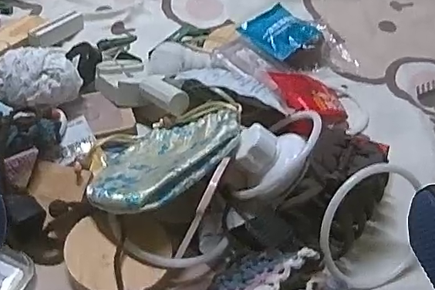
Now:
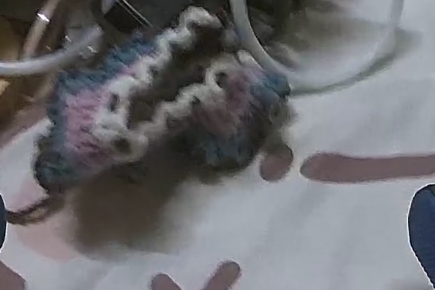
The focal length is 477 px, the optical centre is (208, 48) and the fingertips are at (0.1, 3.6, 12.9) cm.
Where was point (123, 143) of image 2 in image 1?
out of view
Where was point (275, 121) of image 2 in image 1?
out of view
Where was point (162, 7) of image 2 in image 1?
[272, 232]
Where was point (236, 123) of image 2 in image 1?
out of view
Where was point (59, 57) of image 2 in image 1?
[204, 257]
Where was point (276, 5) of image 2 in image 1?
[344, 234]
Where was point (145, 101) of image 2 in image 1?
out of view
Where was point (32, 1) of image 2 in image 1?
[180, 215]
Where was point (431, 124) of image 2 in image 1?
out of view
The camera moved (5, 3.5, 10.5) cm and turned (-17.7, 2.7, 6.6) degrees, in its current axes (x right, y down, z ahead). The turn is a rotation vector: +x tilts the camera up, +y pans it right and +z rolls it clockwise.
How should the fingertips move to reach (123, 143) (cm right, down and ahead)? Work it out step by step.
In image 1: out of view, so can't triangulate
Depth ≈ 13.7 cm
Right of the camera = (x − centre x) × depth ÷ focal length = (123 − 208) × 13.7 ÷ 477 = -2.4 cm
Down from the camera = (y − centre y) × depth ÷ focal length = (143 − 48) × 13.7 ÷ 477 = 2.7 cm
From the fingertips = (right, down, depth) − fingertips = (-2.4, 2.7, 13.7) − (0.1, 3.6, 12.9) = (-2.5, -0.9, 0.8) cm
If I closed now, would that point be between the fingertips? maybe
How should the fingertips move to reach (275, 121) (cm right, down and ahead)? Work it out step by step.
In image 1: out of view, so can't triangulate
Depth ≈ 17.2 cm
Right of the camera = (x − centre x) × depth ÷ focal length = (275 − 208) × 17.2 ÷ 477 = 2.4 cm
Down from the camera = (y − centre y) × depth ÷ focal length = (121 − 48) × 17.2 ÷ 477 = 2.6 cm
From the fingertips = (right, down, depth) − fingertips = (2.4, 2.6, 17.2) − (0.1, 3.6, 12.9) = (2.3, -1.0, 4.3) cm
If I closed now, would that point be between the fingertips? no
